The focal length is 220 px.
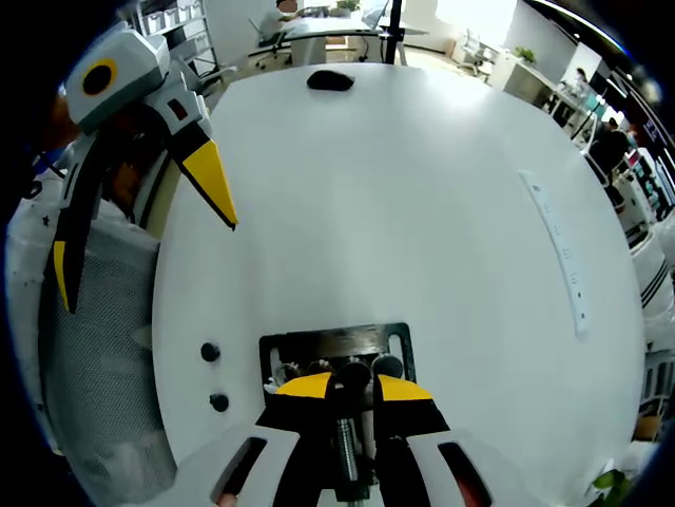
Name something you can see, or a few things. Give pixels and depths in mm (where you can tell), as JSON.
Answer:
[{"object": "white power strip", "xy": [562, 254]}, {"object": "dark vise", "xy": [331, 343], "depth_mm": 152}, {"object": "dark rubber stopper", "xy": [349, 373], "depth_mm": 126}]

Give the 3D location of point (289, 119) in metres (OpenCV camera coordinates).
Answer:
(-0.098, -0.249, 0.302)

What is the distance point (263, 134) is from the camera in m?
0.288

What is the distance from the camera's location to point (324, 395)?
0.082 m

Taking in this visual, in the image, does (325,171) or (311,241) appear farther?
(325,171)

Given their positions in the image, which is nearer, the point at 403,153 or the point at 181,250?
the point at 181,250

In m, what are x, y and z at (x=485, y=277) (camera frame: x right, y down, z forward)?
(0.155, 0.008, 0.220)

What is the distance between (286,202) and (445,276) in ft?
0.636

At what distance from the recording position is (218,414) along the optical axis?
16.4cm

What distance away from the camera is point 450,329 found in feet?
0.658

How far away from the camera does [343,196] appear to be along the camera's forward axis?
0.247 m

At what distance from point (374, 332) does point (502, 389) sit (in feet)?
0.573

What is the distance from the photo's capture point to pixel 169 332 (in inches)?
7.38

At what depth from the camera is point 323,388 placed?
8.7 centimetres

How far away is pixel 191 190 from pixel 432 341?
1.192ft

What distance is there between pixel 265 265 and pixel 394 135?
0.262 metres

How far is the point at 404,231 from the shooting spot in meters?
0.234
